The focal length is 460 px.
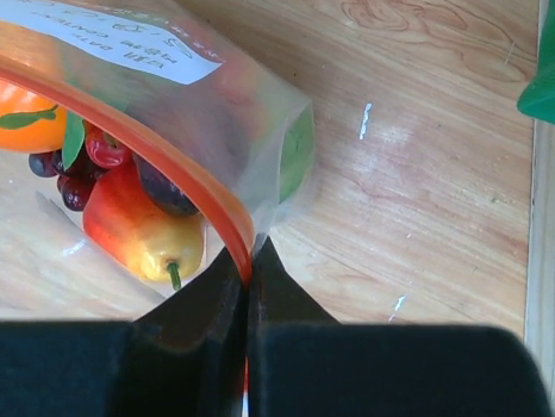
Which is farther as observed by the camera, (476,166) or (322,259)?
(322,259)

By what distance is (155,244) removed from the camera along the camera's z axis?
0.680ft

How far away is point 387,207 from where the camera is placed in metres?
0.339

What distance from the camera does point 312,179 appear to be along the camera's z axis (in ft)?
1.107

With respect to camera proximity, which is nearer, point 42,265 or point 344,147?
point 344,147

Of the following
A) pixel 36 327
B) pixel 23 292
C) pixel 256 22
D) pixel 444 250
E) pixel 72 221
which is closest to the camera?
pixel 36 327

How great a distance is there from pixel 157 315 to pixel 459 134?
0.936ft

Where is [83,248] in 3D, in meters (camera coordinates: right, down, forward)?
(-0.157, 0.032, 0.375)

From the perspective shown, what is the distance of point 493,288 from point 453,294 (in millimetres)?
29

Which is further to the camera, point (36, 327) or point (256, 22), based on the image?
point (256, 22)

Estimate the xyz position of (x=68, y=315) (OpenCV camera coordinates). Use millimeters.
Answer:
(-178, 91, 396)

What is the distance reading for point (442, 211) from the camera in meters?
0.335

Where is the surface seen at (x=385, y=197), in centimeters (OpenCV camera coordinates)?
(7.8, -0.8, 33.6)

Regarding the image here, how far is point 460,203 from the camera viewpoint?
33.2 centimetres

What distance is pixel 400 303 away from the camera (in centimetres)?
36.0

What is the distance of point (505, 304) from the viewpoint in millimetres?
352

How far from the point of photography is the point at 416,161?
0.326m

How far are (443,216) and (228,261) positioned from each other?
0.257 meters

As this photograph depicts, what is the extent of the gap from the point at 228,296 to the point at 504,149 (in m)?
0.285

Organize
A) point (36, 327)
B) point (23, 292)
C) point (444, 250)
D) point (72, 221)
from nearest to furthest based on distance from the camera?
1. point (36, 327)
2. point (444, 250)
3. point (72, 221)
4. point (23, 292)

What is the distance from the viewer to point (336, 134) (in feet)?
1.071

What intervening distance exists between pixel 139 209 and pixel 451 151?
218 millimetres
